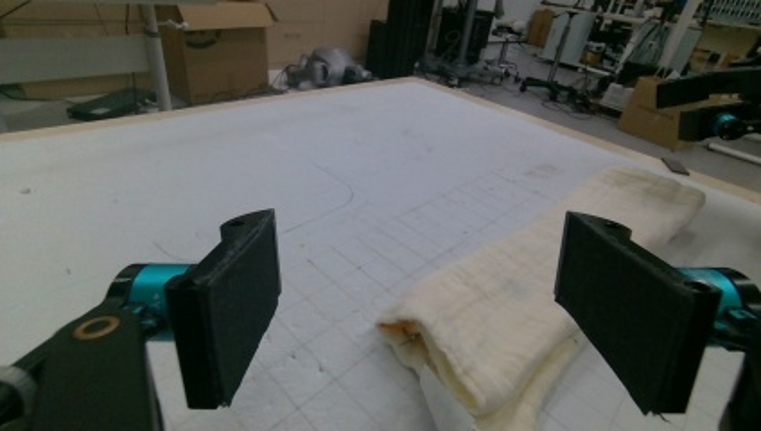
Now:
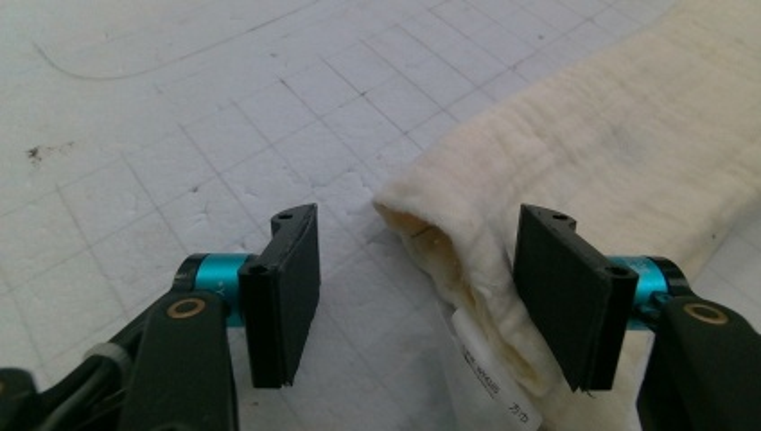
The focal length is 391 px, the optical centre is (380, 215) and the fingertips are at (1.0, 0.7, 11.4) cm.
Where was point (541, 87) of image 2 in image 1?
[464, 259]
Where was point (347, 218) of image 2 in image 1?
[356, 339]
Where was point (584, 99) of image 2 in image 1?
[489, 265]
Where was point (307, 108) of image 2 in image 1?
[326, 276]
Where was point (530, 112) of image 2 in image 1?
[459, 272]
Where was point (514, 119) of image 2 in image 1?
[450, 276]
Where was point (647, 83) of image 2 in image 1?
[524, 256]
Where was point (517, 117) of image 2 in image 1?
[452, 275]
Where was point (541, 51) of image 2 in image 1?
[465, 240]
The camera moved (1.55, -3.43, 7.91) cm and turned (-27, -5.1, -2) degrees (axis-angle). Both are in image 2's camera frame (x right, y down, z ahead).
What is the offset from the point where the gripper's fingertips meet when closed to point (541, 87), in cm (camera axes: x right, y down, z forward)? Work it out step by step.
Same point in image 1: (464, 259)
Lens distortion: small
Without the rotation = (464, 259) rotated by (27, 5.1, 2) degrees = (510, 71)
Shift in x = 510 - 541 = -31 px
Pixels from centre = 510 - 380 = 130 px
Depth = (focal length × move right - pixels from centre × move ahead) / shift = (391 × 1.55 - 130 × 7.91) / (-31) = (606.05 - 1028.3) / (-31) = -422.25 / (-31) = 13.6 cm
Right of the camera = (x - centre x) × depth / focal length = (541 - 380) × 13.6 / 391 = 5.6 cm
Down from the camera = (y - centre y) × depth / focal length = (87 - 215) × 13.6 / 391 = -4.5 cm
Offset = (right, down, depth) - fingertips = (5.6, -4.5, 13.6) - (1.0, 0.7, 11.4) = (4.6, -5.2, 2.2) cm
Between the fingers? no
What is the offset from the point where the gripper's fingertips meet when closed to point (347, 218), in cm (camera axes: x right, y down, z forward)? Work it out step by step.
Same point in image 1: (356, 339)
Lens distortion: small
Without the rotation = (356, 339) rotated by (27, 5.1, 2) degrees = (391, 150)
Shift in y = 150 - 218 = -68 px
Pixels from centre = 150 - 215 = -65 px
Depth = (focal length × move down - pixels from centre × move ahead) / shift = (391 × (-3.43) - (-65) × 7.91) / (-68) = (-1341.13 - (-514.15)) / (-68) = -826.98 / (-68) = 12.2 cm
Right of the camera = (x - centre x) × depth / focal length = (347 - 380) × 12.2 / 391 = -1.0 cm
Down from the camera = (y - centre y) × depth / focal length = (218 - 215) × 12.2 / 391 = 0.1 cm
Offset = (right, down, depth) - fingertips = (-1.0, 0.1, 12.2) - (1.0, 0.7, 11.4) = (-2.0, -0.6, 0.8) cm
Between the fingers? maybe
